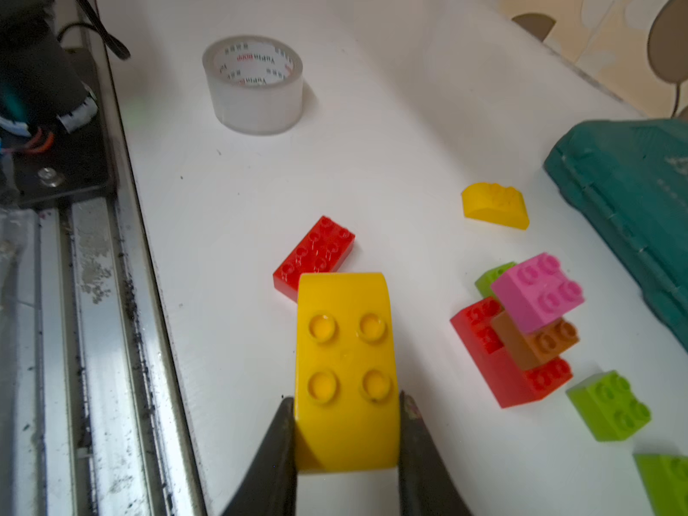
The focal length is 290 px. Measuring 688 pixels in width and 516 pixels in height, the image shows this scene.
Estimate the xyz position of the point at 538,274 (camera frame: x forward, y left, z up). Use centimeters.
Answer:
(15.5, -10.5, -0.9)

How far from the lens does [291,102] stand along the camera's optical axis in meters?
0.296

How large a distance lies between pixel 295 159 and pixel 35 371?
0.762 ft

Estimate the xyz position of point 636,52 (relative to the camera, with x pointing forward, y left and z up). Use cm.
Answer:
(47.1, -48.8, 32.1)

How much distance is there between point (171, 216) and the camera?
0.761ft

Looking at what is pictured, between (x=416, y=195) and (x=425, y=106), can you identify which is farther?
(x=425, y=106)

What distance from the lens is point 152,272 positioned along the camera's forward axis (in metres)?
0.209

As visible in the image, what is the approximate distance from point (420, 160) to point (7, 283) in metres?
0.348

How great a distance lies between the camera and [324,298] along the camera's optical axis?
0.096m

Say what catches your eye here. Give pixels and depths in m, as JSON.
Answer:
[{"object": "metal rail", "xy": [105, 313], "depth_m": 0.188}, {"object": "long yellow lego brick", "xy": [346, 357], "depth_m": 0.090}, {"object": "long red brick", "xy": [314, 256], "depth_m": 0.211}]

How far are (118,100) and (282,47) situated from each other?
17.5 centimetres

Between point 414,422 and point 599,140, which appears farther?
point 599,140

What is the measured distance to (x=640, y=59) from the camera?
1.541 ft

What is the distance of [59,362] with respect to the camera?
17.1cm

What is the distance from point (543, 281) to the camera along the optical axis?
15.7cm

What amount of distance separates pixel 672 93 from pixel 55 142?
0.808 m

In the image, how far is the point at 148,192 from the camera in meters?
0.240

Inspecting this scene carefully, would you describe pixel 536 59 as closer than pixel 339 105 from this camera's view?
No
